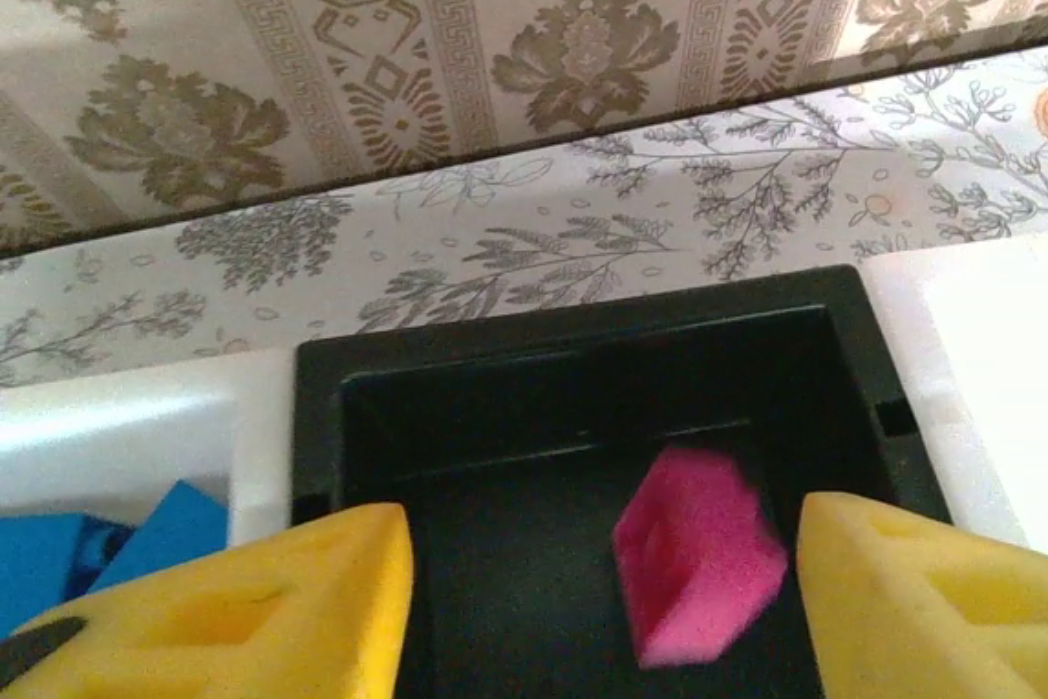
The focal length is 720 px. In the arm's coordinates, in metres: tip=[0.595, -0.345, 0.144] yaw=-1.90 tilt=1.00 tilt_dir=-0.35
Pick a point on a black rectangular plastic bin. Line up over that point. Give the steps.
Black rectangular plastic bin: pixel (567, 324)
Spot straight below the gripper: (592, 622)
Gap right in the image ≈ -0.006 m
Gap up in the image ≈ 0.049 m
Image right, in the arm's axes = (cos(yaw), sin(yaw)) = (cos(-1.90), sin(-1.90)) = (-0.323, -0.946)
Image up, in the arm's axes = (-sin(yaw), cos(yaw)) = (0.946, -0.323)
Move = gap right * image right + gap up * image up = -0.006 * (-0.323, -0.946) + 0.049 * (0.946, -0.323) = (0.048, -0.010) m
New position = tip + move = (0.595, -0.345) + (0.048, -0.010) = (0.643, -0.355) m
Length of the move = sqrt(0.048^2 + (-0.010)^2) = 0.049 m
Lined up before the move (within 0.02 m)? 0.049 >= 0.02, so no
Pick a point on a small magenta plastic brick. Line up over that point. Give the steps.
Small magenta plastic brick: pixel (695, 551)
Spot straight below the gripper: (592, 622)
Gap right in the image ≈ 0.023 m
Gap up in the image ≈ 0.011 m
Image right, in the arm's axes = (cos(yaw), sin(yaw)) = (cos(-1.90), sin(-1.90)) = (-0.323, -0.946)
Image up, in the arm's axes = (-sin(yaw), cos(yaw)) = (0.946, -0.323)
Move = gap right * image right + gap up * image up = 0.023 * (-0.323, -0.946) + 0.011 * (0.946, -0.323) = (0.003, -0.025) m
New position = tip + move = (0.595, -0.345) + (0.003, -0.025) = (0.598, -0.370) m
Length of the move = sqrt(0.003^2 + (-0.025)^2) = 0.025 m
Lined up before the move (within 0.02 m)? 0.025 >= 0.02, so no
